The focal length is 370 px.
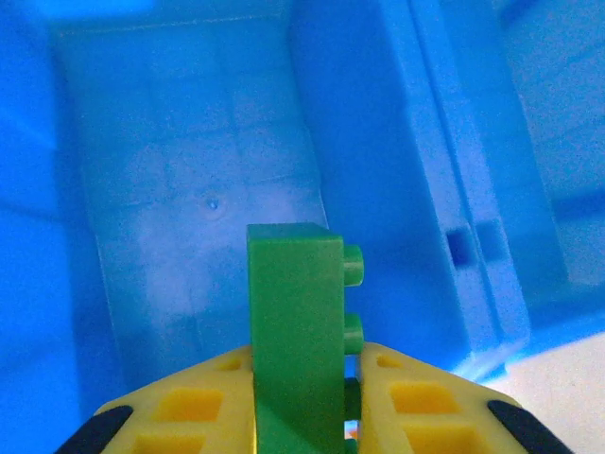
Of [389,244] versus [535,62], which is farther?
[535,62]

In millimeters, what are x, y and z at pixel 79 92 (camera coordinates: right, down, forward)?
(-121, -73, 200)

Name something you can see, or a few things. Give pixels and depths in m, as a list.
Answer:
- bare compartment floor (190, 208): 0.204 m
- green lego (298, 313): 0.077 m

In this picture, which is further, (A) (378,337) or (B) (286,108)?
(B) (286,108)

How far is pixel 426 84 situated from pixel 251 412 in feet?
0.344

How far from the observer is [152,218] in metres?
0.200

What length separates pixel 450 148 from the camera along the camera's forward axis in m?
0.115

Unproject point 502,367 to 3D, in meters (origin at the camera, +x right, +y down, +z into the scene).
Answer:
(0.092, 0.065, 0.169)

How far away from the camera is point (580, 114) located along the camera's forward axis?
0.703 ft

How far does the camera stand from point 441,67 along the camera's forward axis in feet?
0.387

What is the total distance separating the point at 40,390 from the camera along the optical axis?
120mm

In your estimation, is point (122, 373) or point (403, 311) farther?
point (122, 373)

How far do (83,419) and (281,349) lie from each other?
0.116 metres

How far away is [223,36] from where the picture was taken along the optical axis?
218mm

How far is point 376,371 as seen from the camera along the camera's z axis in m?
0.076

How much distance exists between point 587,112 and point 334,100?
6.01 inches

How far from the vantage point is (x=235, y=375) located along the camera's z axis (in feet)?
0.246

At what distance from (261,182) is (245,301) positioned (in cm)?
6.7
